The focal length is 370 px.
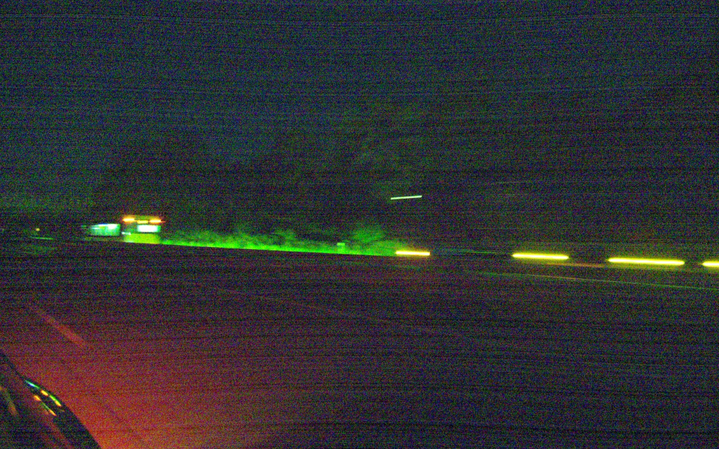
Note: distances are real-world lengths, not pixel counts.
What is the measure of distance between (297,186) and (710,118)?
1999 inches

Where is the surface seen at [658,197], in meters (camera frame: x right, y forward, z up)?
(8.70, 10.69, 0.71)

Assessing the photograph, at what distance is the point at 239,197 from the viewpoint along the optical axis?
78055 millimetres

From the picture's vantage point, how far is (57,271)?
14294mm

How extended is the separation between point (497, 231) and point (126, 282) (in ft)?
40.4

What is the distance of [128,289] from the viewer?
374 inches

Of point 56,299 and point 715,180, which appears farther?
point 715,180

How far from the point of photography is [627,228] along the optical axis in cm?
1116

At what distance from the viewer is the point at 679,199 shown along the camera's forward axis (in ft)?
34.1

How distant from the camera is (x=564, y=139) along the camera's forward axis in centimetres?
2743

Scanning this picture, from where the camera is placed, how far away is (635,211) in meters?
11.0

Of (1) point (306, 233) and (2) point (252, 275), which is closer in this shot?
(2) point (252, 275)

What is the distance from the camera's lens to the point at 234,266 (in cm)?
1064

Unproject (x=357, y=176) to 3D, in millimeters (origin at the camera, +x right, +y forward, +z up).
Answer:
(468, 45632, 5558)

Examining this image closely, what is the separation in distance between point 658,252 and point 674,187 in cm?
183

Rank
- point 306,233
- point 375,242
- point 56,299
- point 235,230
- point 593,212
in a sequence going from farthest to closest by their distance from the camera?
point 235,230
point 306,233
point 375,242
point 593,212
point 56,299

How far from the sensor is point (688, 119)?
70.3 feet

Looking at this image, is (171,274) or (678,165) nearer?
(678,165)

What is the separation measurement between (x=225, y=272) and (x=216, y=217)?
1884 inches

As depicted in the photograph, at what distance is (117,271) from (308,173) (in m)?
42.6

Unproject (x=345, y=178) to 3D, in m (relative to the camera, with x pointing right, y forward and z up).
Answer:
(-1.16, 49.92, 5.79)

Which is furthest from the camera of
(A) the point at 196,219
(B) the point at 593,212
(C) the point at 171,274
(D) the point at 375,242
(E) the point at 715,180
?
(A) the point at 196,219

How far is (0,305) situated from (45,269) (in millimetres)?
9416
